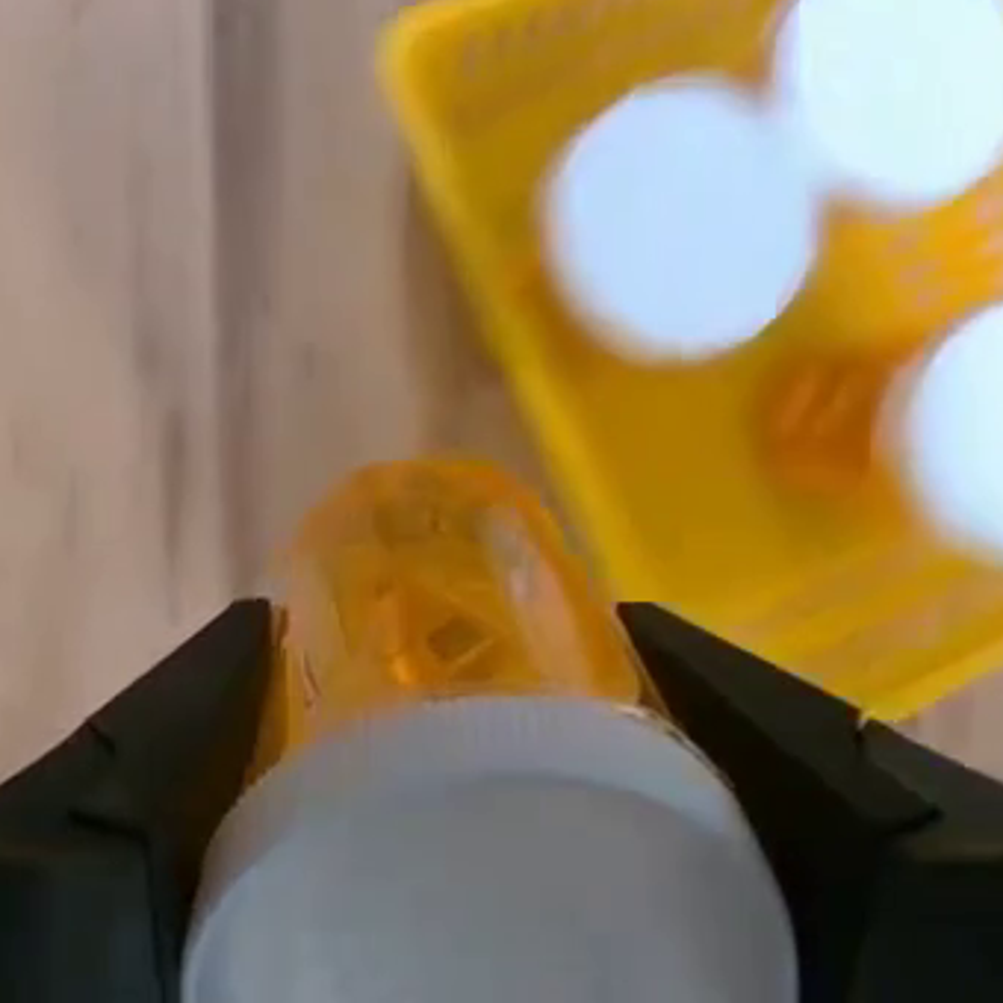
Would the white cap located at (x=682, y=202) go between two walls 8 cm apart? yep
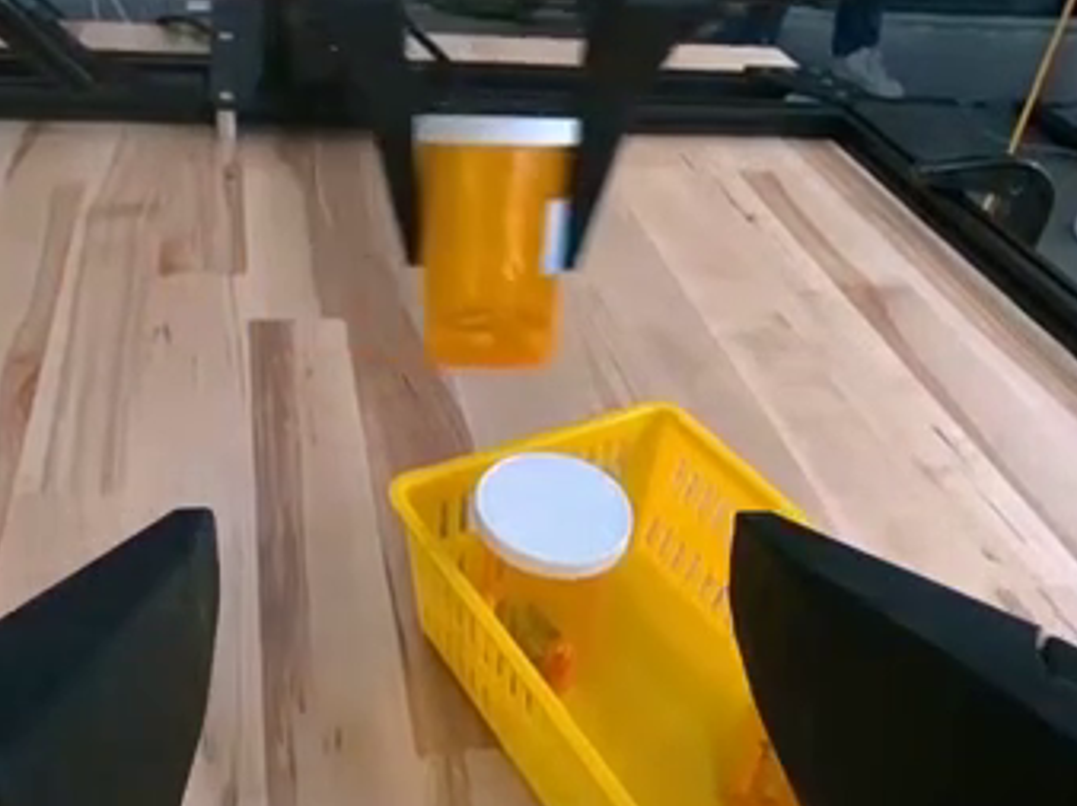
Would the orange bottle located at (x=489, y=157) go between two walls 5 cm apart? yep
